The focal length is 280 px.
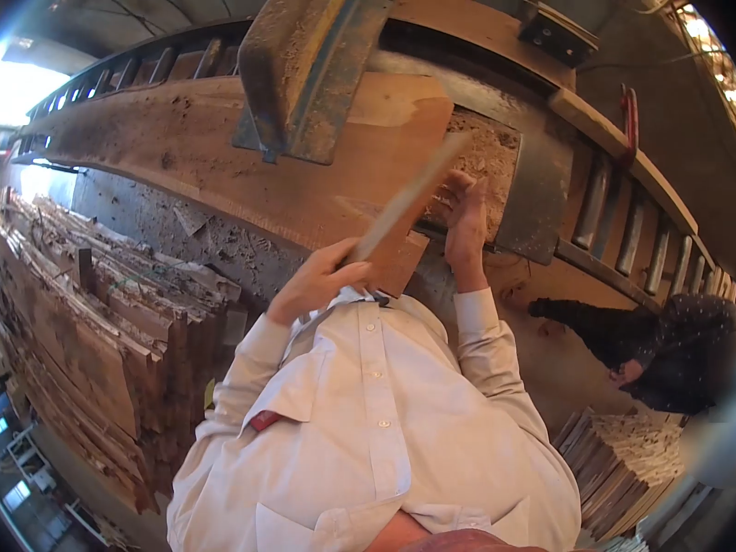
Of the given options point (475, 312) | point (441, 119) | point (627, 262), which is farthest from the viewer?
point (627, 262)

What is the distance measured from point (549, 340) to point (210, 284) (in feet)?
6.637

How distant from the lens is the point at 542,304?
132.7 cm

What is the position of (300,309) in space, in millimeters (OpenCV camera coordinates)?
(-92, 45, 374)

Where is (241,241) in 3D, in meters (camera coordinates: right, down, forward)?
(-0.723, -0.204, 1.497)

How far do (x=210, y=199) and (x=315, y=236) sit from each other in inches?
9.83

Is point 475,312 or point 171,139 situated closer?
point 475,312

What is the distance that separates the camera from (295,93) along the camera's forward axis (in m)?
0.318

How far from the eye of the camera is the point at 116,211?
1.516 meters

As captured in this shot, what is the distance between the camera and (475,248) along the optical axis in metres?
0.381

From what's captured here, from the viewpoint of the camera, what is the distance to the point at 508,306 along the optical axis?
1.491 meters

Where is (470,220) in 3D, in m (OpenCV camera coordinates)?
(0.142, -0.077, 0.367)

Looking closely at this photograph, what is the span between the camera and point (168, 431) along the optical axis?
2.476 feet

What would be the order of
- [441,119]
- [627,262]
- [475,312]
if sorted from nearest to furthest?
[475,312] < [441,119] < [627,262]

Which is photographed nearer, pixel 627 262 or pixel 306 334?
pixel 306 334

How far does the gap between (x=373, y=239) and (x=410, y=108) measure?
305 mm

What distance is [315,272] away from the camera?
377 mm

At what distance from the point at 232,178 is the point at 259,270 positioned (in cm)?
106.4

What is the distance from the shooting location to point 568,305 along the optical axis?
3.874 ft

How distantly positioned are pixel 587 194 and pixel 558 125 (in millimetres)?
197

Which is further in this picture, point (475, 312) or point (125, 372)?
point (125, 372)

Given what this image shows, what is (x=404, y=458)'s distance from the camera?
7.47 inches

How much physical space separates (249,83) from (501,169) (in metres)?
0.514
